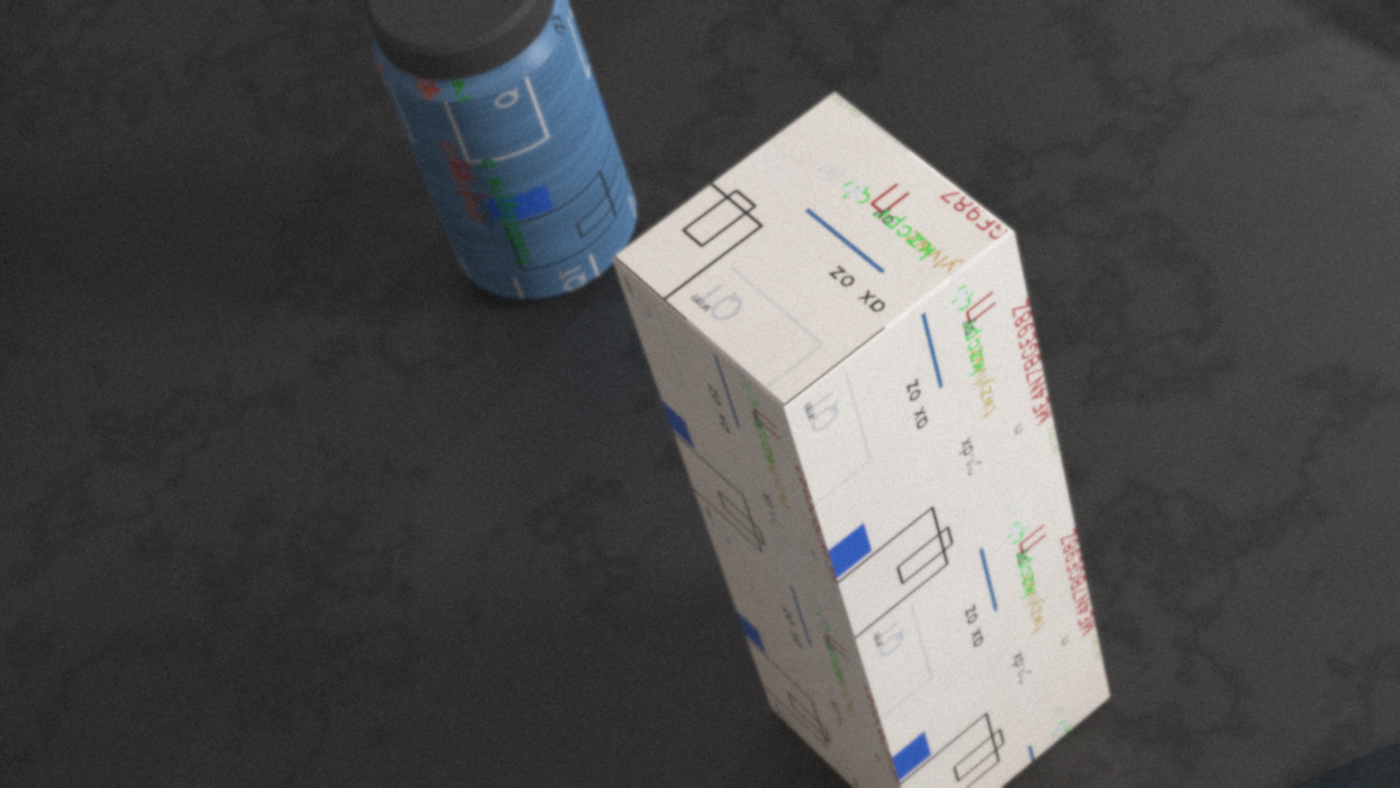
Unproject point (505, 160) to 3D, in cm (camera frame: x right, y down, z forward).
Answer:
(-5.9, -7.1, 102.5)

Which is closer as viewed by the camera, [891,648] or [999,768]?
[891,648]

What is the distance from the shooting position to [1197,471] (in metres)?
0.99

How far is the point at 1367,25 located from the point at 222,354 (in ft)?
1.27

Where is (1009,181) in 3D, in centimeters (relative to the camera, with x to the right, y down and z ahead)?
(9.9, -6.8, 107.3)

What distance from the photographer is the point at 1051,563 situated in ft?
2.91

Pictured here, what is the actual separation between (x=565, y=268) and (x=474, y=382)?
4.6 cm

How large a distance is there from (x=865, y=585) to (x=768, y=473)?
4.2 cm

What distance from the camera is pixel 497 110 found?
1008 mm

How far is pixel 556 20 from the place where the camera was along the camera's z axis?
1.01m

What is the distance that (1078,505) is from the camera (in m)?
0.99

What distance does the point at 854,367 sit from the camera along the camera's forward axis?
2.556 ft

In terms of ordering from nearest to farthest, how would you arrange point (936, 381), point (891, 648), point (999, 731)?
point (936, 381) → point (891, 648) → point (999, 731)

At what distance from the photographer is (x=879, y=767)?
0.91m

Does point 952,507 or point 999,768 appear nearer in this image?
point 952,507

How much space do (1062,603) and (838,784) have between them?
0.09 m

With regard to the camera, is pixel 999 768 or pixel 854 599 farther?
pixel 999 768

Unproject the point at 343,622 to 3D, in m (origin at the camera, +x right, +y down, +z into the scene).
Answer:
(-0.109, 0.070, 1.021)

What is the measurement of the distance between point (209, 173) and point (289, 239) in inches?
1.85

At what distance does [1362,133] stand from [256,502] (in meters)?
0.37

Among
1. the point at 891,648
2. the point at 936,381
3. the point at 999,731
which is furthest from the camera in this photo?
the point at 999,731

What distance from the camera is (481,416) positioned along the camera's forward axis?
1.06 m

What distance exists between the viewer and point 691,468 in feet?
2.87
